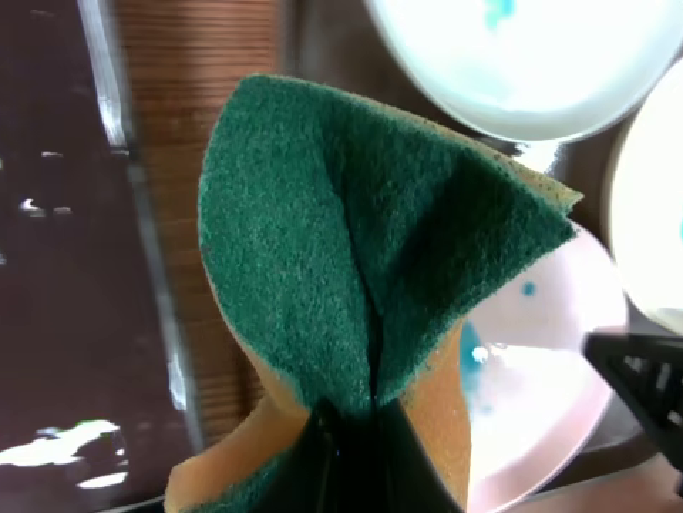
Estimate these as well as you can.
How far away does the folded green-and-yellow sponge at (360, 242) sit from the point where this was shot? about 90mm
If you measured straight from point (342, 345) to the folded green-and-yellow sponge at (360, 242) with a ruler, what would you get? about 20mm
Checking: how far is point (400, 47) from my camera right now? about 196mm
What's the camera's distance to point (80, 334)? about 190mm
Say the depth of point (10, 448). about 195mm
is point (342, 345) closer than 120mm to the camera yes
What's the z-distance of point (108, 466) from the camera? about 209mm
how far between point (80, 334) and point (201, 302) about 48mm
